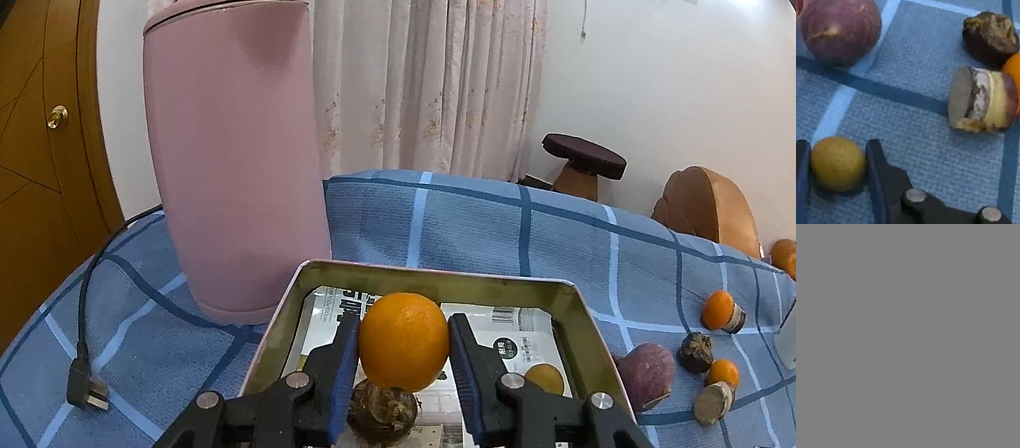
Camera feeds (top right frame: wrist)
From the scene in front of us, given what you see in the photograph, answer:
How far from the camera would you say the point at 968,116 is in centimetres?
12.4

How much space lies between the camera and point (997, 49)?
15.9cm

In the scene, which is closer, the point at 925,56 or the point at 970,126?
the point at 970,126

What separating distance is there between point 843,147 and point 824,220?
1.47 inches

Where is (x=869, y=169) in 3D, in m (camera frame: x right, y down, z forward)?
(-0.016, 0.025, 0.108)

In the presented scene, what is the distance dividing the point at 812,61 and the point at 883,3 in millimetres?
86

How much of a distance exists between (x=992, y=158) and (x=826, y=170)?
0.296 ft

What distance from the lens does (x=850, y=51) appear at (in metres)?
0.139

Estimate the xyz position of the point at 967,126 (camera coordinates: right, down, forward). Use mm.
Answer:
(31, 8, 130)

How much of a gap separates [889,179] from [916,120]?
5.6 centimetres

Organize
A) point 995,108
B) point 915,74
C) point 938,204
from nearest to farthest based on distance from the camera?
1. point 938,204
2. point 995,108
3. point 915,74

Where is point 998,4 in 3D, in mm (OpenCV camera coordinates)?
(91, -96, 217)

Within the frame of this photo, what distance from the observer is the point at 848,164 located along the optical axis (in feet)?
0.350

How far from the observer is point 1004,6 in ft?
0.711

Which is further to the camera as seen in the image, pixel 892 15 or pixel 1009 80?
pixel 892 15

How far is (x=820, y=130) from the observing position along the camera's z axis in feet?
0.443

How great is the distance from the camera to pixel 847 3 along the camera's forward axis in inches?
5.14

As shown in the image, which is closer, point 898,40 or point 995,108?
point 995,108

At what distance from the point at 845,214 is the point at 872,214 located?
0.013 metres

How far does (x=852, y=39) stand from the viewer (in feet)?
0.442

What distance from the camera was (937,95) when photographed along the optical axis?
157 mm

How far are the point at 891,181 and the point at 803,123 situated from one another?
0.071 metres

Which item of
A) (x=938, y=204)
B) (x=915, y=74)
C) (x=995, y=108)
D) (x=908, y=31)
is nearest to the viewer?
(x=938, y=204)
